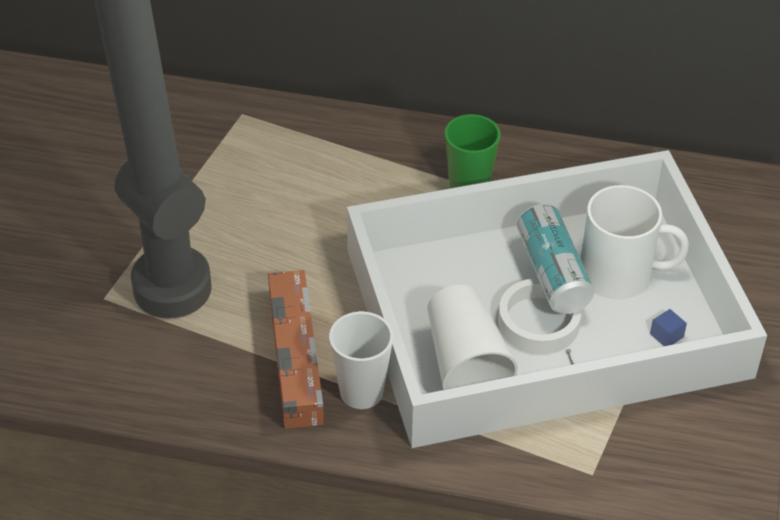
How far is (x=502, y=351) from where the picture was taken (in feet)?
5.845

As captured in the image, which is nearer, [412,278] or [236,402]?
[236,402]

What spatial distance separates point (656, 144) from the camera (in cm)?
243.8

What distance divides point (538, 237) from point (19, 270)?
614mm

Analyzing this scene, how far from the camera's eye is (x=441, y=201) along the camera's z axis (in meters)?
1.949

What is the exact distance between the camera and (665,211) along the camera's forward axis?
2018 mm

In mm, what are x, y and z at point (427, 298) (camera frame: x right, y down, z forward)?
(44, 45, 1934)

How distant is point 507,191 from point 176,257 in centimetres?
40.0

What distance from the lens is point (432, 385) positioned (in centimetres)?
184.7

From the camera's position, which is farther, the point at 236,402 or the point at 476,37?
the point at 476,37

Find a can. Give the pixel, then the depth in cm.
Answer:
(555, 259), 187.5 cm

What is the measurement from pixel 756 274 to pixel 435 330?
0.414m

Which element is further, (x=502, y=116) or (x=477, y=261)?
(x=502, y=116)

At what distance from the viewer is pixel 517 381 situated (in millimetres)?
1760

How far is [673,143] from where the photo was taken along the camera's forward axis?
2.430 meters

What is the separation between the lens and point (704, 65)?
2.313 meters

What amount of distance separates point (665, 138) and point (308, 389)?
2.827 ft

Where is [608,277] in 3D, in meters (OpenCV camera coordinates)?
(0.252, 0.020, 1.911)
